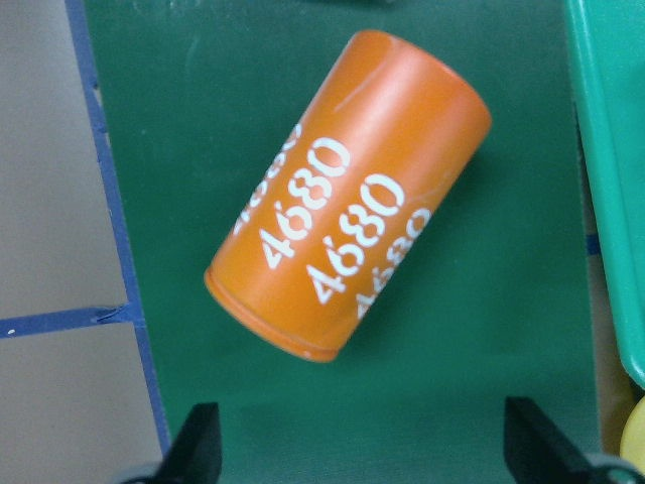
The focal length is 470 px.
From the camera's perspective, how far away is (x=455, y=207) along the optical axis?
15.0 centimetres

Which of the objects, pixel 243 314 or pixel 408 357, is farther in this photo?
pixel 408 357

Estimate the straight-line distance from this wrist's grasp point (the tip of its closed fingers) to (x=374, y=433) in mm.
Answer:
9

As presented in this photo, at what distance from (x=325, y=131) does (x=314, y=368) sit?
0.268ft

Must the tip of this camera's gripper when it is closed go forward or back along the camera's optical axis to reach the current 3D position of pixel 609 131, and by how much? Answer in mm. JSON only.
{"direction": "forward", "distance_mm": 29}

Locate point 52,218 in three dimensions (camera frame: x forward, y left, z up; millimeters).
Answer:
(224, 130, 11)

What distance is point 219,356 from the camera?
158 mm

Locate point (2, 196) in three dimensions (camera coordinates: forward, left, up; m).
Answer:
(0.224, 0.155, 0.022)

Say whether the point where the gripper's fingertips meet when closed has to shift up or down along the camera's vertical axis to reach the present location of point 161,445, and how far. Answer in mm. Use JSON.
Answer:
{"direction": "down", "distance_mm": 45}

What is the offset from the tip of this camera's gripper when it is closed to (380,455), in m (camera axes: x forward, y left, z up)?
(0.001, -0.007, -0.016)

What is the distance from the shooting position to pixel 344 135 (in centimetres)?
11.4

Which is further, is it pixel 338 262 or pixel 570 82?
pixel 570 82

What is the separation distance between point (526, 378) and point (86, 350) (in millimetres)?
201

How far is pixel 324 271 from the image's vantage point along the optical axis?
116mm

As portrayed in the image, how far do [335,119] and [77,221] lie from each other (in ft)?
0.537

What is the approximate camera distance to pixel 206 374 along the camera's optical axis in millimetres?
159

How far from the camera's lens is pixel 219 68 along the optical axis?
0.484ft

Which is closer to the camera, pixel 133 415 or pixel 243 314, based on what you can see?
pixel 243 314

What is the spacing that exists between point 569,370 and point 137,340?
0.189 meters

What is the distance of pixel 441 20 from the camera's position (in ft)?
0.472

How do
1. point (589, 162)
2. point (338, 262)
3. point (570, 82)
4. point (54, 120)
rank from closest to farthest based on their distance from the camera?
1. point (338, 262)
2. point (570, 82)
3. point (589, 162)
4. point (54, 120)

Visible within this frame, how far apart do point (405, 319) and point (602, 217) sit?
0.099m

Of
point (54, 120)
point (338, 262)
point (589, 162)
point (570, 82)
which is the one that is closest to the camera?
point (338, 262)

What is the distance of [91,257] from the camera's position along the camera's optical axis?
226 millimetres

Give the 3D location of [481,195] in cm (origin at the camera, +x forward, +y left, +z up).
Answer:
(15.0, -5.0, 1.5)

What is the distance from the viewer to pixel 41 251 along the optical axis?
22.7 cm

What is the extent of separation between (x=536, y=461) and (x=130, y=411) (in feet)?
0.632
